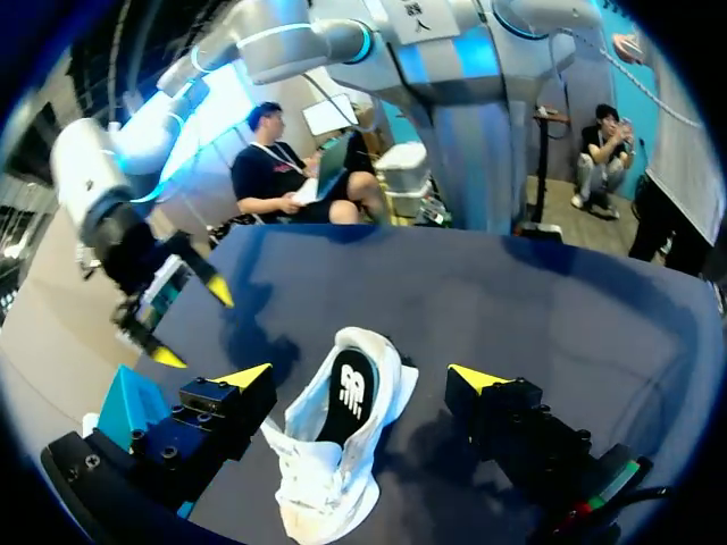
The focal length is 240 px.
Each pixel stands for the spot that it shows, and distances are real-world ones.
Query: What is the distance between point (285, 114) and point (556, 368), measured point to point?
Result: approximately 2804 mm
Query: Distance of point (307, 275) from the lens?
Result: approximately 514 mm
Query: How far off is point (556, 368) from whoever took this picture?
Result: approximately 219 mm
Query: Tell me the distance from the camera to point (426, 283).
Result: approximately 390 mm
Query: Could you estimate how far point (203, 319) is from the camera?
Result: approximately 560 mm
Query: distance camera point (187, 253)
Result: approximately 218 mm
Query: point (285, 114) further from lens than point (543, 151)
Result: yep
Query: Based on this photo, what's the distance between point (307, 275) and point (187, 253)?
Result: approximately 307 mm
